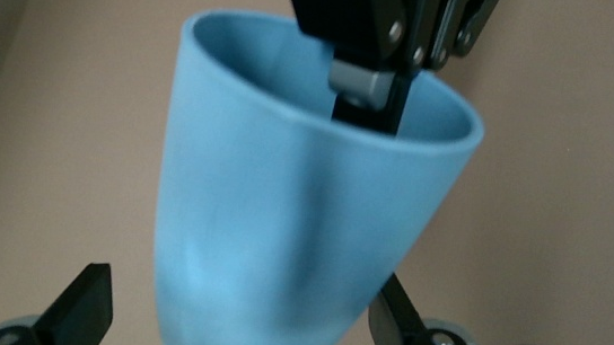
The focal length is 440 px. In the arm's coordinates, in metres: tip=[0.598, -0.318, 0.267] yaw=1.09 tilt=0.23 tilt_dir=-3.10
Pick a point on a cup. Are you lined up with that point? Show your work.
Cup: pixel (292, 210)
Where the gripper would land: (242, 273)
Gap right in the image ≈ 0.022 m
Gap up in the image ≈ 0.029 m
Image right, in the arm's axes = (cos(yaw), sin(yaw)) = (cos(1.09), sin(1.09)) = (0.462, 0.887)
Image up, in the arm's axes = (-sin(yaw), cos(yaw)) = (-0.887, 0.462)
Move = gap right × image right + gap up × image up = 0.022 × (0.462, 0.887) + 0.029 × (-0.887, 0.462) = (-0.016, 0.033) m
Target = tip + move = (0.598, -0.318) + (-0.016, 0.033) = (0.582, -0.285) m
Distance to move = √((-0.016)² + 0.033²) = 0.037 m
Lined up (within 0.02 m)? 0.037 ≥ 0.02, so no
